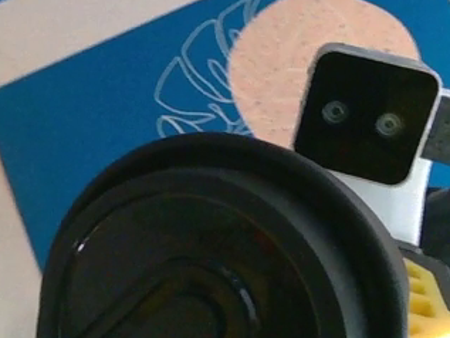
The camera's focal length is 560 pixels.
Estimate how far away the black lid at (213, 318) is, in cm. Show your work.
True span ≈ 7.6 cm
Opposite edges: (39, 318), (405, 318)
Span in pixels = 405 - 39 = 366 px
Depth = focal length * true span / span in pixels = 560 * 7.6 / 366 = 11.6 cm
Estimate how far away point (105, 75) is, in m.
0.741
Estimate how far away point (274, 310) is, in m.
0.106
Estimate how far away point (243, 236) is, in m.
0.109
